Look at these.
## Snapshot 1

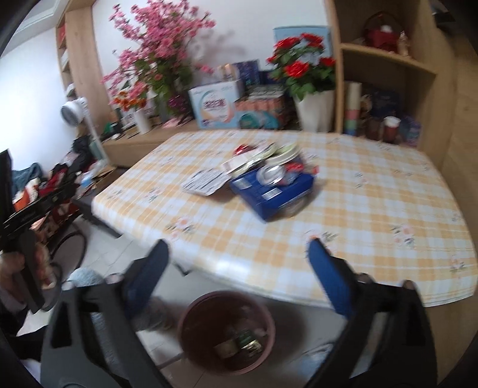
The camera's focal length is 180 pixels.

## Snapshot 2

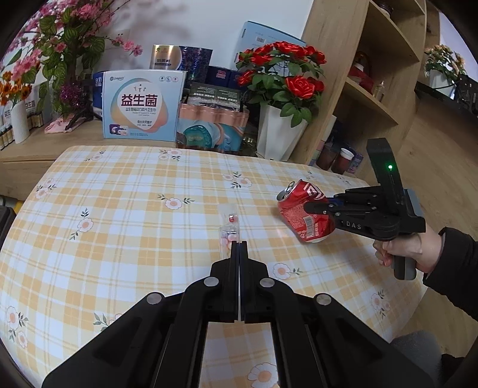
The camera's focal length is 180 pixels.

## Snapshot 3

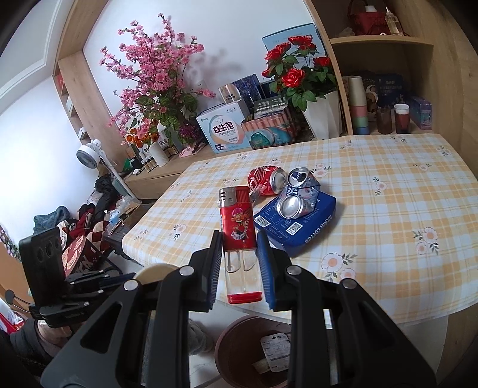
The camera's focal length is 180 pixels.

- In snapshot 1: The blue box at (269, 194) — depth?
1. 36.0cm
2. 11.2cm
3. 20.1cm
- 1
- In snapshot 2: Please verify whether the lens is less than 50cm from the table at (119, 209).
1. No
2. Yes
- 2
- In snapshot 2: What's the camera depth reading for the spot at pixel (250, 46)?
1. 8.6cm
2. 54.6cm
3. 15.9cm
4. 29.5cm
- 2
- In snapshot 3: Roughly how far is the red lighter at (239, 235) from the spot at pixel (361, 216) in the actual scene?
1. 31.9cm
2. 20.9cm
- 1
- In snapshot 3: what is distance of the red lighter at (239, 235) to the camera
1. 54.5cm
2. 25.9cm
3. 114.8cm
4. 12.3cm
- 4
